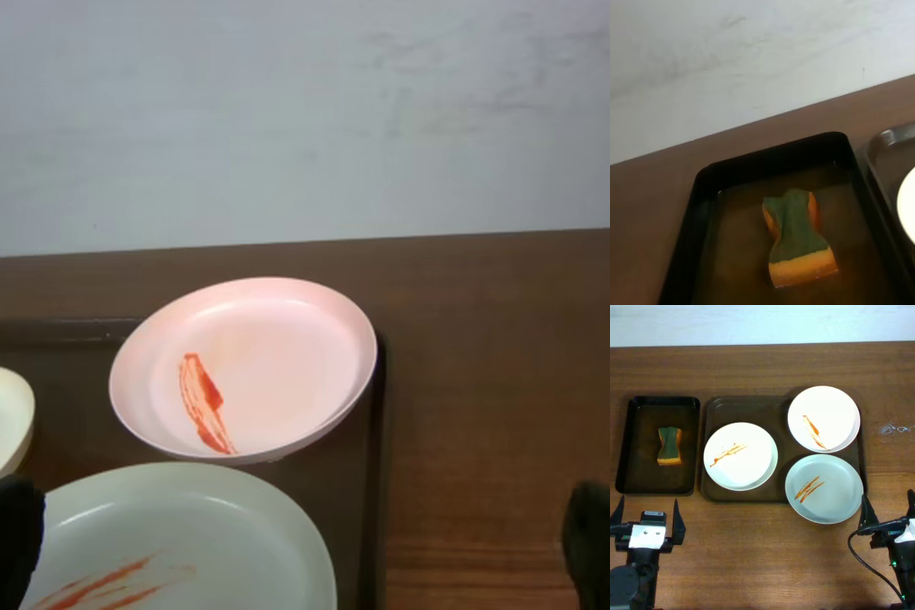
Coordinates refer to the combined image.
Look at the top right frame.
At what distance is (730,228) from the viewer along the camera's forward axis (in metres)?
0.387

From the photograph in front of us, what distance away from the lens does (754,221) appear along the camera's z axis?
38.4cm

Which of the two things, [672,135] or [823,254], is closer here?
[823,254]

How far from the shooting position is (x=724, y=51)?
0.571 meters

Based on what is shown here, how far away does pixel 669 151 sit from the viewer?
635 millimetres

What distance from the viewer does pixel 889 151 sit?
0.422m

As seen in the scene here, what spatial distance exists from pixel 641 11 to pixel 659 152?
0.236 m

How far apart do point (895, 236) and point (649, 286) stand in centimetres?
24.0

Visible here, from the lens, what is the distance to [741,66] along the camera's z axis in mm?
584

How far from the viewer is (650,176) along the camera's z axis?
568 mm

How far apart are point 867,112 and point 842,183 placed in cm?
17.5

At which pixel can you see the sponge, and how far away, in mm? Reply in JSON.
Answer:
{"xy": [795, 238], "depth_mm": 305}

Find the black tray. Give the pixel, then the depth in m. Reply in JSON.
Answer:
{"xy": [687, 238], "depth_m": 0.365}

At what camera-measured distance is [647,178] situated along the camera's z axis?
1.863 feet

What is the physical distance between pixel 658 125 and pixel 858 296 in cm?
47.5

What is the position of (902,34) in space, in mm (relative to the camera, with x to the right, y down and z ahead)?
(222, -187, 562)

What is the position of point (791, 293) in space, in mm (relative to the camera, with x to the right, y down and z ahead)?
(24, 117, 289)

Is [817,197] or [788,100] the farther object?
[788,100]

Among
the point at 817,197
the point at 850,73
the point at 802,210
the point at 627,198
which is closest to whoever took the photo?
the point at 802,210
